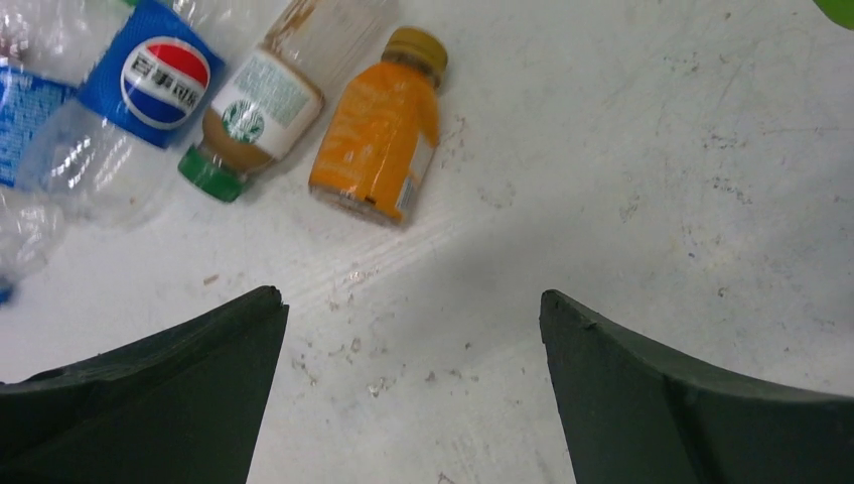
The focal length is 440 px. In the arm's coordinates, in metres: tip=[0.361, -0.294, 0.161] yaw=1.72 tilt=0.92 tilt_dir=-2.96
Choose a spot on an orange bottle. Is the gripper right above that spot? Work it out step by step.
Orange bottle: at (381, 141)
Spot straight below the gripper: (429, 280)
Offset right in the picture ≈ -0.025 m
Offset up in the picture ≈ 0.079 m
Picture right, in the arm's axes = (cos(yaw), sin(yaw)) = (cos(1.72), sin(1.72)) = (-0.149, 0.989)
Picture up, in the arm's axes = (-sin(yaw), cos(yaw)) = (-0.989, -0.149)
Move = offset right * picture right + offset up * picture up = -0.025 * (-0.149, 0.989) + 0.079 * (-0.989, -0.149) = (-0.074, -0.036) m
Target = tip + move = (0.361, -0.294) + (-0.074, -0.036) = (0.287, -0.330) m
Length of the move = sqrt((-0.074)^2 + (-0.036)^2) = 0.082 m
Lined up (within 0.02 m)? 0.082 >= 0.02, so no
